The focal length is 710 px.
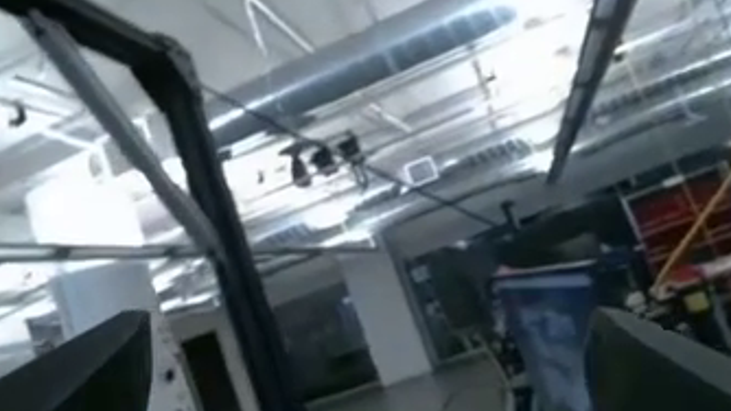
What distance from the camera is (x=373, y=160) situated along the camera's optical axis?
207.55 inches

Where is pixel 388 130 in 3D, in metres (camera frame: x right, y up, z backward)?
(0.155, 0.546, -5.209)

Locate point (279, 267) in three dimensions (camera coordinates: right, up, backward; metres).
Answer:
(-0.651, -0.466, -5.247)

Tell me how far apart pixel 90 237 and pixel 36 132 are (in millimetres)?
912

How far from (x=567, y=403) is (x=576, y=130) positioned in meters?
3.805

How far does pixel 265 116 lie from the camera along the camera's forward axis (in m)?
4.378

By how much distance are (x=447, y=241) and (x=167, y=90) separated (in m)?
4.715

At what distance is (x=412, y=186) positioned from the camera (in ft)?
17.114

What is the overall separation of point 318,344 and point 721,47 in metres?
3.494

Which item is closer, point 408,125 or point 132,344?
point 132,344

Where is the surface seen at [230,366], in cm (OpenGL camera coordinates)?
(-96.3, -114.6, -496.5)

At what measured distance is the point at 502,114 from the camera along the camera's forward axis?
5.333 meters

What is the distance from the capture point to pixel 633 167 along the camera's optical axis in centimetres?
529.9

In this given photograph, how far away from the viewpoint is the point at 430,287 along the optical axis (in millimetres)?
5217

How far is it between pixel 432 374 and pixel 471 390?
1.018 ft

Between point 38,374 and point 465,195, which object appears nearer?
point 38,374

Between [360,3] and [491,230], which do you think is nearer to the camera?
[360,3]

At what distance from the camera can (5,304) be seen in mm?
4801

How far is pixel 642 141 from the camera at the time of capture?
5.331 meters

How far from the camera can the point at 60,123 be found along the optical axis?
376.4 centimetres

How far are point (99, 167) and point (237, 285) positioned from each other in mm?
3874

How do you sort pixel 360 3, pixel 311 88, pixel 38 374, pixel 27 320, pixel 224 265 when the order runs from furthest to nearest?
1. pixel 27 320
2. pixel 311 88
3. pixel 360 3
4. pixel 224 265
5. pixel 38 374

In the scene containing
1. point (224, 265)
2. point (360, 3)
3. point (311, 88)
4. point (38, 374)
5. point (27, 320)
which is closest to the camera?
point (38, 374)
